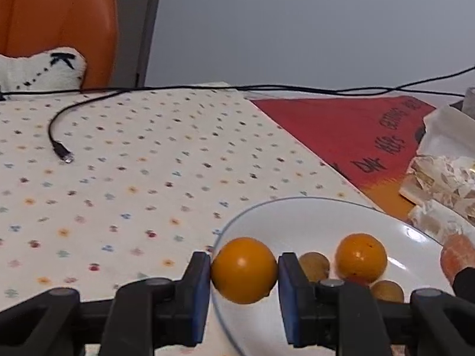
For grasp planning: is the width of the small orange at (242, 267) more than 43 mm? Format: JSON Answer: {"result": false}
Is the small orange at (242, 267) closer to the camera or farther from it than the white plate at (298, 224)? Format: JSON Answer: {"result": "closer"}
